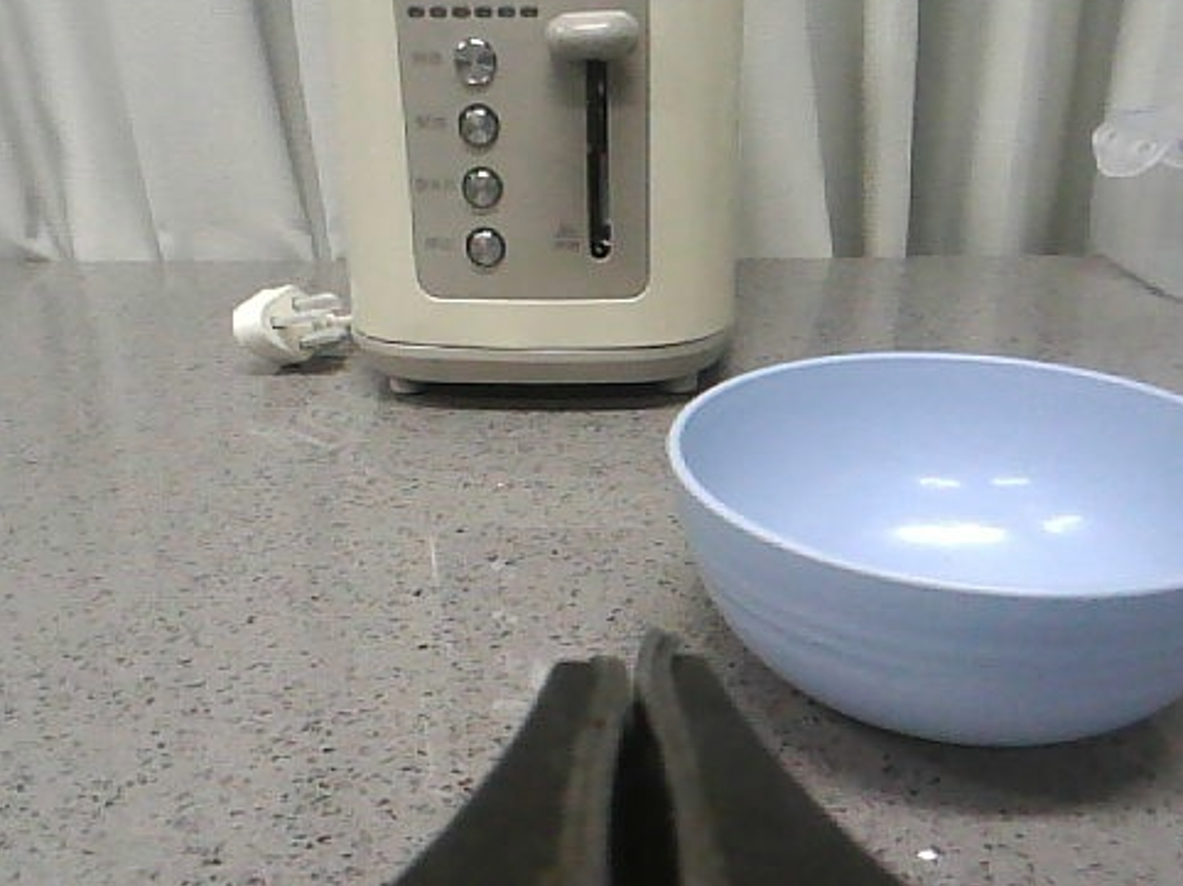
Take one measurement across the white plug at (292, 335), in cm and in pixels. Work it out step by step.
Real size ≈ 3.4 cm
Opposite edges: (292, 285), (292, 366)
Size in the image = 366 − 285 = 81 px
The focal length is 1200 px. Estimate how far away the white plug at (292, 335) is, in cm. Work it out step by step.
Depth = focal length × real size ÷ size in the image = 1200 × 3.4 ÷ 81 = 50.4 cm
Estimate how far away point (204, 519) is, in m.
0.37
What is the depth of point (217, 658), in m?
0.29
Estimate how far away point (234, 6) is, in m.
0.63
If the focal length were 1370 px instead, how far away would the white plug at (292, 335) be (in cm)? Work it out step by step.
Depth = focal length × real size ÷ size in the image = 1370 × 3.4 ÷ 81 = 57.5 cm
